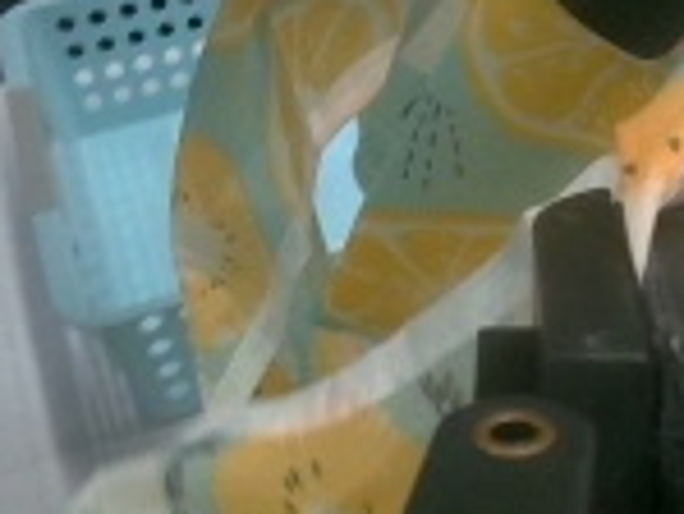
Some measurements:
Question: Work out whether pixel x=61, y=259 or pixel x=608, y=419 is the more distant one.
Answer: Comparing pixel x=608, y=419 and pixel x=61, y=259, the more distant object is pixel x=61, y=259.

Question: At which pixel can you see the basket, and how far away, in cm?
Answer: x=135, y=29, 53.6 cm

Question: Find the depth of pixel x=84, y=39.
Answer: Seen from the camera, pixel x=84, y=39 lies at a depth of 52.6 cm.

